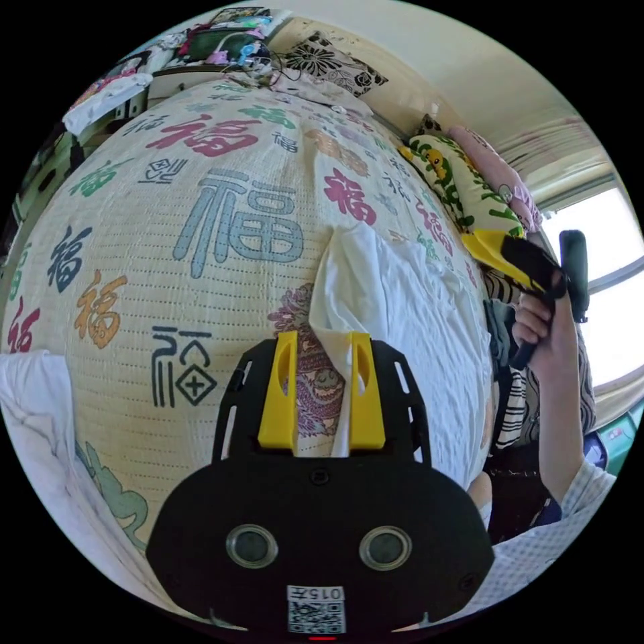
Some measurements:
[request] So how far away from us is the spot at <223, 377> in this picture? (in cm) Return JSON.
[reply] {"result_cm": 14.3}
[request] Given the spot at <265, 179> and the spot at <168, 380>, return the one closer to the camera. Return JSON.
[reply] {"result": "spot at <168, 380>"}
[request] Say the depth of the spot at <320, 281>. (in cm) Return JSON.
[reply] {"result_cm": 21.0}
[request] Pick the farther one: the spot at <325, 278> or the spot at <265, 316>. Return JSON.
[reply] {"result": "spot at <325, 278>"}
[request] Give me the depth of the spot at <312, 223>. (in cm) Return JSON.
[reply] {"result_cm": 23.5}
